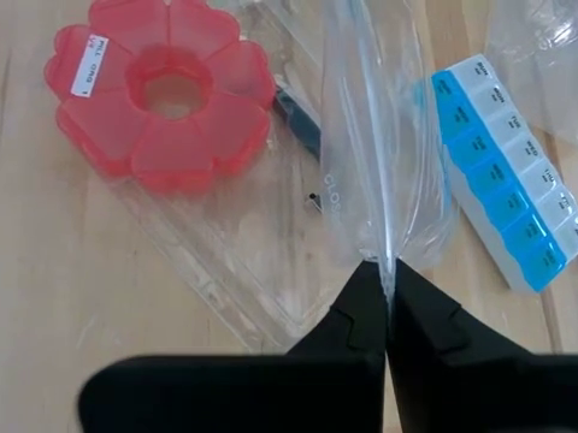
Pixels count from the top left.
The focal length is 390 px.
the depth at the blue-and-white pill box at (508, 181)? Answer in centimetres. 31.2 centimetres
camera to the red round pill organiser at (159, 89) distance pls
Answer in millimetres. 250 millimetres
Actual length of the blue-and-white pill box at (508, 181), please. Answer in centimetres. 18.8 centimetres
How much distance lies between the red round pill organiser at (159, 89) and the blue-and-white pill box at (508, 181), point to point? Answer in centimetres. 26.4 centimetres
